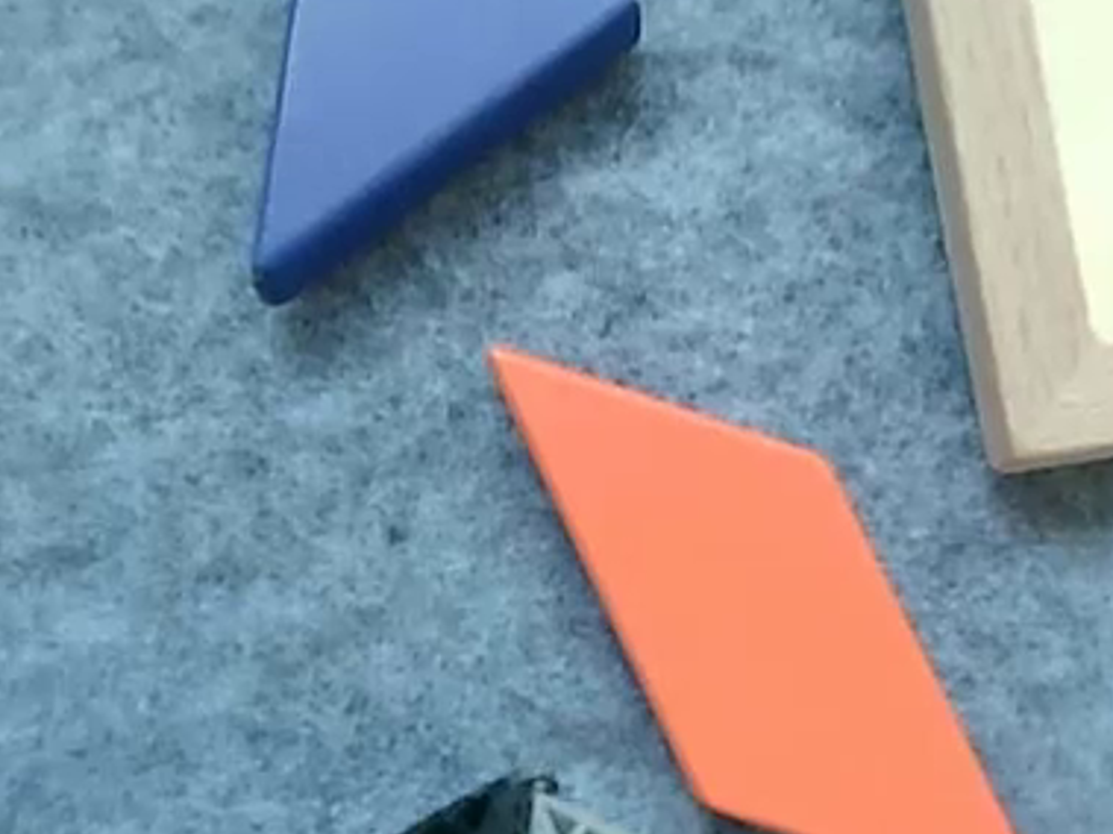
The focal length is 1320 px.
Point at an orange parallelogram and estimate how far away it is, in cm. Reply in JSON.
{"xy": [767, 632], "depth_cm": 12.3}
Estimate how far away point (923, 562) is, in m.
0.13
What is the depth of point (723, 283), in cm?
13.3
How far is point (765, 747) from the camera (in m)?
0.12
